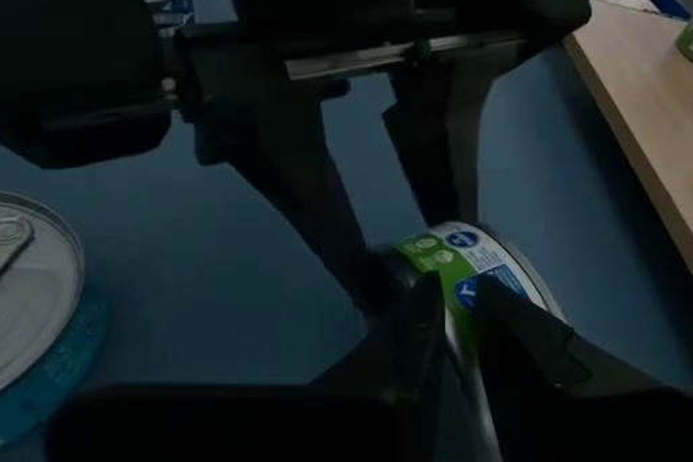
(1) The tin at (40, 320), relative to the gripper: left side or right side?
Solution: Left
(2) Where is the tin at (40, 320) vertically relative to where my hand is pointing, in the wrist camera image? Answer in centimeters.
Solution: Down 2.1 cm
